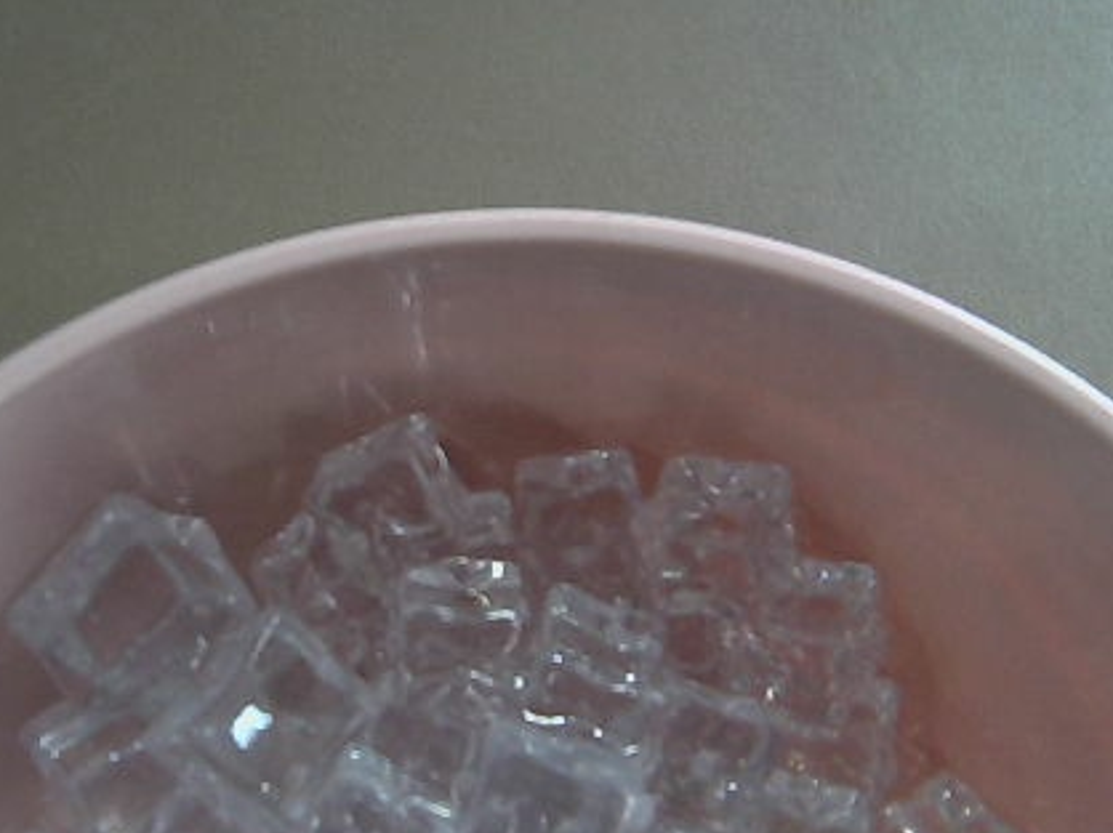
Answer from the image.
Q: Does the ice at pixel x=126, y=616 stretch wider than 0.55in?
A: yep
